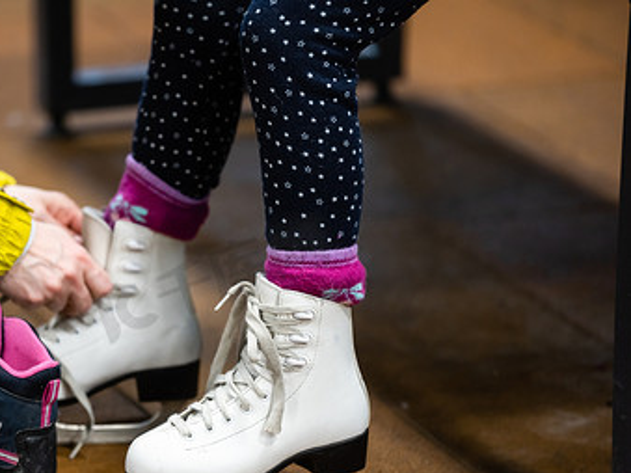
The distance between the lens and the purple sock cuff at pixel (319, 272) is 1.57 m.
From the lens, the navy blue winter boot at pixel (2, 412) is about 1.55 m away.
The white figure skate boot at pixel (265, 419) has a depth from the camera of 1.59 m.
